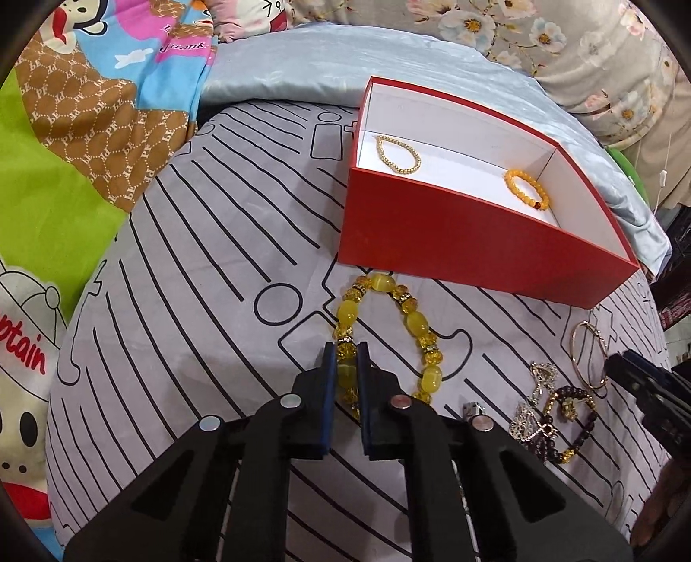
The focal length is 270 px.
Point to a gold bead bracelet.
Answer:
(400, 153)

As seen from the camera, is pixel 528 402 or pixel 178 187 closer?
pixel 528 402

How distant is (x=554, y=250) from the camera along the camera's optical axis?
11.3 cm

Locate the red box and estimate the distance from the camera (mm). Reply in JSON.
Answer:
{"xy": [452, 242], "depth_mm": 125}

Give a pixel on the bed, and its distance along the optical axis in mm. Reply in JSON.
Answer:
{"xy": [194, 242], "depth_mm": 150}

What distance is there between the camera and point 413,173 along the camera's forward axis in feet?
0.70

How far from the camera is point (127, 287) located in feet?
0.41

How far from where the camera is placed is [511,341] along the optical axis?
0.455ft

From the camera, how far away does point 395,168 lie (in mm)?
212

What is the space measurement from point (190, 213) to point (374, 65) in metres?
0.37

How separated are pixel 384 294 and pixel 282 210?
3.48 inches

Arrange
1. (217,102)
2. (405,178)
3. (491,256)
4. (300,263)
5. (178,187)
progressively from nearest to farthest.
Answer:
1. (405,178)
2. (491,256)
3. (300,263)
4. (178,187)
5. (217,102)

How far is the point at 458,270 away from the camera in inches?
5.72

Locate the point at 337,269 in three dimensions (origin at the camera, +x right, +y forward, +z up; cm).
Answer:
(-0.5, 15.3, 0.7)

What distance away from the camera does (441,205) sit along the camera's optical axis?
10.7 cm

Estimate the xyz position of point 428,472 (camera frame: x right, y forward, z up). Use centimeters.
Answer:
(1.8, 4.5, -4.2)

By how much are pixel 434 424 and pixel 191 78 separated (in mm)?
417

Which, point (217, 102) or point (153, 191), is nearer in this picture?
point (153, 191)

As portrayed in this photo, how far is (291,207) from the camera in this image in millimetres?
175

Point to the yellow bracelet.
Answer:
(413,321)

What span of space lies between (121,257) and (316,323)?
14.8 cm
